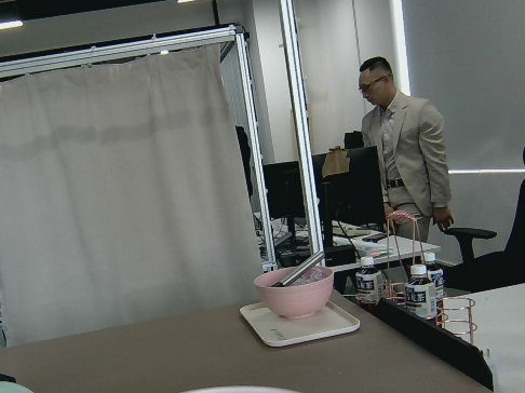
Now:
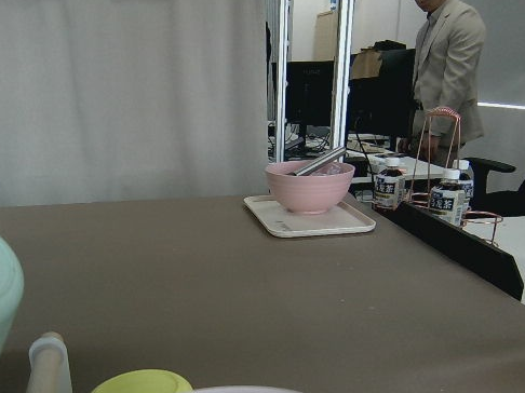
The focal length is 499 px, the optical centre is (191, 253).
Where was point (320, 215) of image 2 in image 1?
[309, 318]
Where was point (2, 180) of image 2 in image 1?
[17, 313]
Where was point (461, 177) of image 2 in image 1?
[430, 268]
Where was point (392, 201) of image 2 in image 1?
[374, 296]
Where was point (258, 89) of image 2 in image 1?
[242, 198]
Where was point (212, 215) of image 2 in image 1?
[212, 330]
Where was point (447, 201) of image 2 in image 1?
[420, 294]
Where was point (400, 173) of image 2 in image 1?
[375, 269]
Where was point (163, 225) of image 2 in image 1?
[168, 346]
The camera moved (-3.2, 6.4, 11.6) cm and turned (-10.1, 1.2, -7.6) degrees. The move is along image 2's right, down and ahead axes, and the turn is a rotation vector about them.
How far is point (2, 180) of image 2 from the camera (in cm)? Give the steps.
In image 1: (17, 313)
Lens distortion: small
With the camera's turn undone = (17, 313) rotated by (10.1, -1.2, 7.6) degrees = (5, 201)
Disparity in y = 201 - 180 = 21 px
Pixels from centre = 201 - 253 = -52 px
Depth = (focal length * move down - pixels from centre * move ahead) / disparity = (499 * 6.4 - (-52) * 11.6) / 21 = (3193.6 - (-603.2)) / 21 = 3796.8 / 21 = 180.8 cm
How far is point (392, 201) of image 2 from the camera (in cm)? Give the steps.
In image 1: (374, 296)
Lens distortion: small
With the camera's turn undone = (374, 296) rotated by (10.1, -1.2, 7.6) degrees = (360, 231)
Disparity in x = 360 - 392 = -32 px
Pixels from centre = 360 - 191 = 169 px
Depth = (focal length * move right - pixels from centre * move ahead) / disparity = (499 * (-3.2) - 169 * 11.6) / (-32) = (-1596.8 - 1960.4) / (-32) = -3557.2 / (-32) = 111.2 cm
